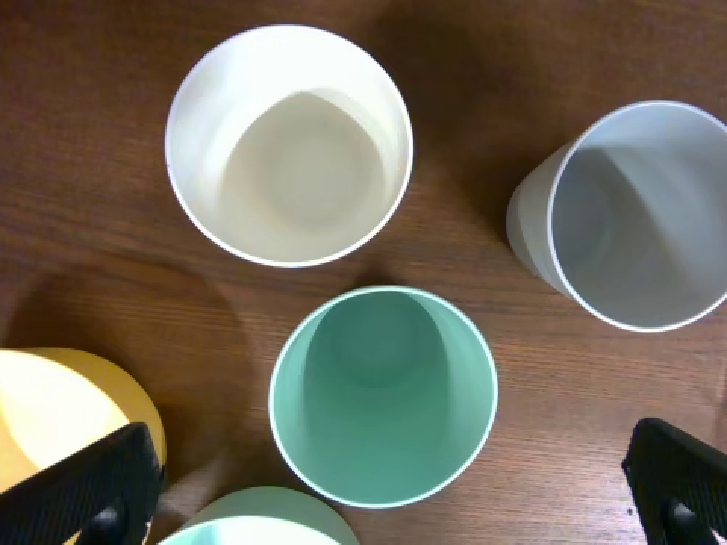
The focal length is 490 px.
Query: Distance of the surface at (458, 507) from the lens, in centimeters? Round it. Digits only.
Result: 26
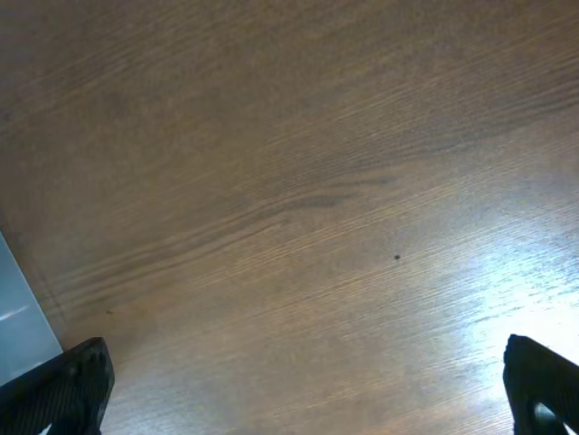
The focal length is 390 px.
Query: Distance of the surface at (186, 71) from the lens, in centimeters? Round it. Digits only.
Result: 34
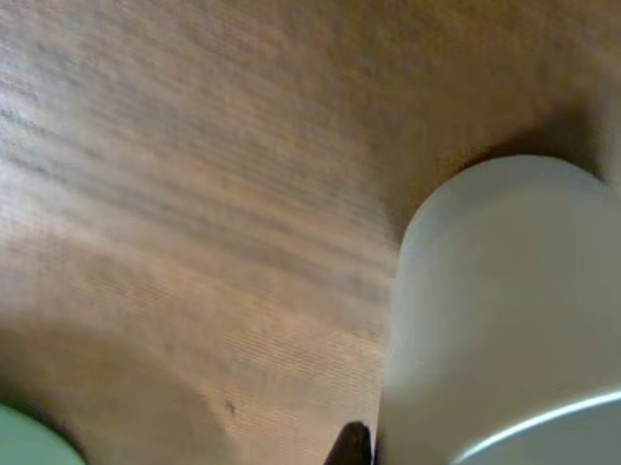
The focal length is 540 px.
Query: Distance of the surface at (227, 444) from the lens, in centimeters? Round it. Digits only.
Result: 20
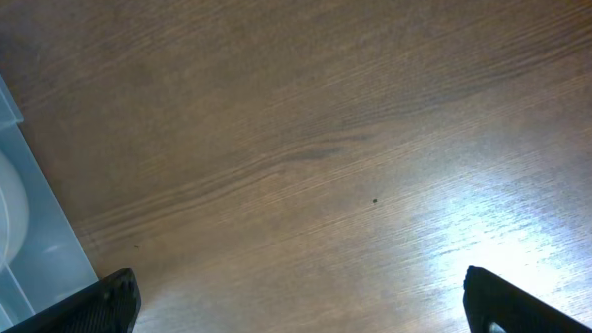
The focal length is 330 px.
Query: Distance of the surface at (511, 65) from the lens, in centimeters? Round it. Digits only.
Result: 32
